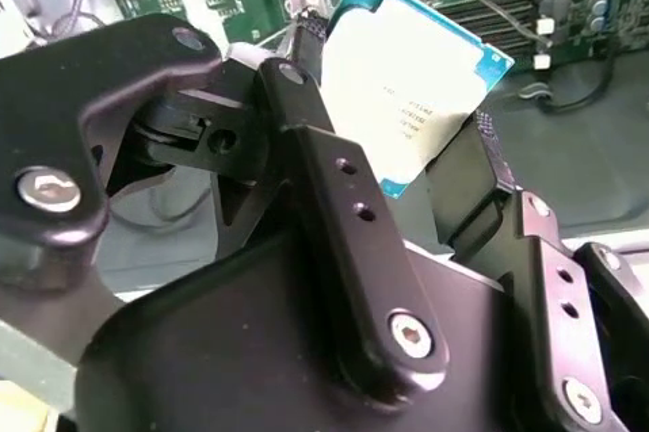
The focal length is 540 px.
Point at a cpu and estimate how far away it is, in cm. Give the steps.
Location: (417, 64)
Edge pixels: (329, 25), (456, 132)
Span in the image = sqrt((456 - 329)^2 + (132 - 25)^2) = 166 px
Actual span ≈ 4.1 cm
Depth = focal length * actual span / span in the image = 540 * 4.1 / 166 = 13.3 cm
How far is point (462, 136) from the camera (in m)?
0.137
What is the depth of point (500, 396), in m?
0.070
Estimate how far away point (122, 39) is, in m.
0.086
